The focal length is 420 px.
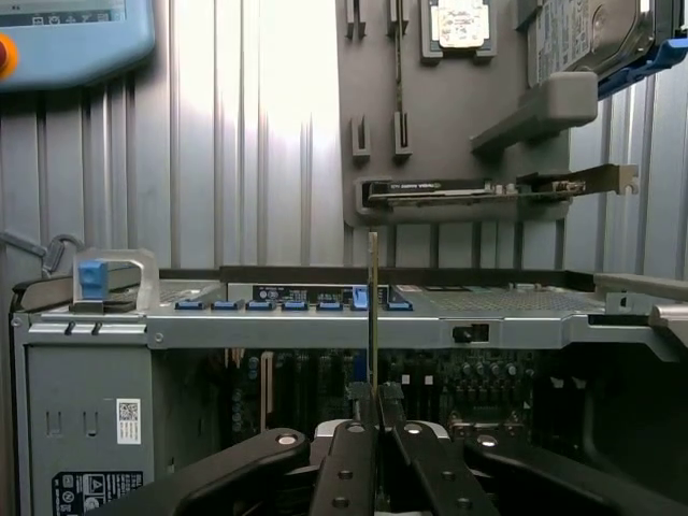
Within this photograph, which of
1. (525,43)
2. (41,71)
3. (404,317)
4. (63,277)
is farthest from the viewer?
(525,43)

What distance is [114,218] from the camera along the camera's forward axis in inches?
14.97

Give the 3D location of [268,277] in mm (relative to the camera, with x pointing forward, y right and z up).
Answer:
(373, -66, -13)

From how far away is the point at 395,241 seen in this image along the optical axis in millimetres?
391

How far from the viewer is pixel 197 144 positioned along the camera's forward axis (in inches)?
14.90

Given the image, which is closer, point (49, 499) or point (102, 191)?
point (49, 499)

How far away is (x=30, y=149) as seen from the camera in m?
0.372

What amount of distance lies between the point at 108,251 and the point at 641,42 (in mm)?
335

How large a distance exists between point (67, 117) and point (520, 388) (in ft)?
1.559

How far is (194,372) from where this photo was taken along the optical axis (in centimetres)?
30.4

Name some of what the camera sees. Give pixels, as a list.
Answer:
- ram (373, 312)

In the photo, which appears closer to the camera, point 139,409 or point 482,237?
point 139,409

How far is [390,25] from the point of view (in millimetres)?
359

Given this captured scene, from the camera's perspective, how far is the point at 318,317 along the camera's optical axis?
224mm

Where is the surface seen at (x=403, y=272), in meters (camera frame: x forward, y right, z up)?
(0.380, 0.054, -0.008)

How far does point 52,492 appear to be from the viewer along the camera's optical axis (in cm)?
23.1

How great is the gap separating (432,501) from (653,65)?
0.910 ft

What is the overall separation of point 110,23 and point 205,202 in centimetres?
15.9
